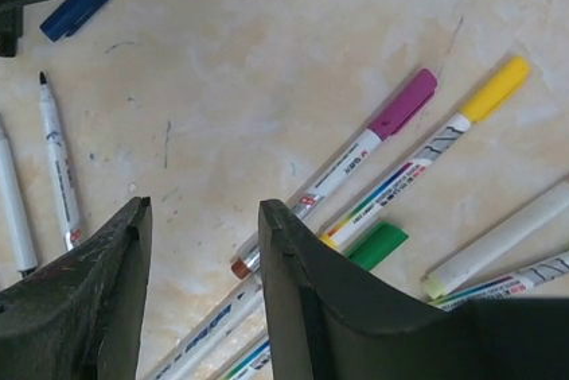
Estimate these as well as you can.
[request] How far to the left or right of where the gripper is pointing is the magenta cap at [392, 119] in centimeters? A rough figure will do.
[reply] 9 cm right.
[request] Tool tip moves 5 cm along its heading. Still short of the magenta cap at [392, 119] afterwards?
[reply] Yes.
[request] From the wrist camera, does the yellow cap at [514, 72] show up left or right of the gripper?
[reply] Right.
[request] How far must you still advance to be level with the yellow cap at [514, 72] in centimeters? A rough figure will do.
[reply] ~12 cm.
